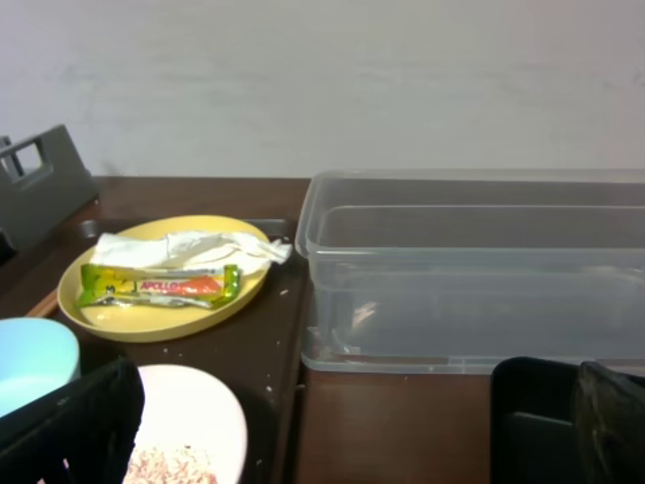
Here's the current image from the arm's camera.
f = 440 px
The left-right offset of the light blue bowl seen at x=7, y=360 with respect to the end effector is 236 mm to the left.
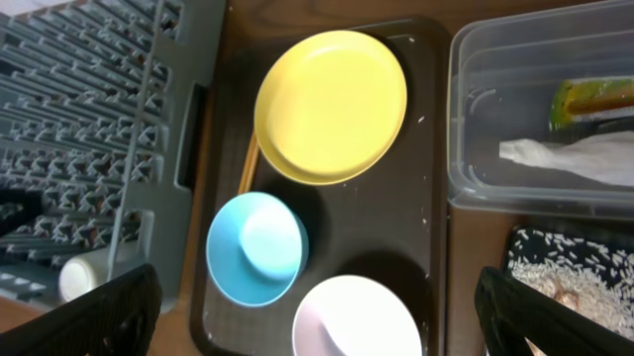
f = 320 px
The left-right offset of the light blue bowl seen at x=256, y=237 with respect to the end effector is 72 mm to the left.
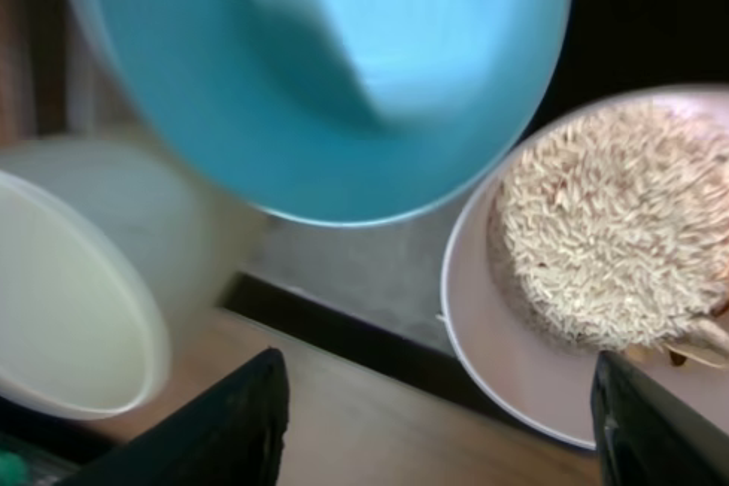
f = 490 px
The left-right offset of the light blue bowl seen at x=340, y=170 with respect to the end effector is 29 mm to the left.
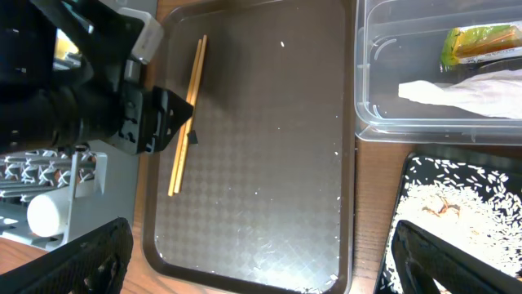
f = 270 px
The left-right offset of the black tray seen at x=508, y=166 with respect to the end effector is 245 mm to the right.
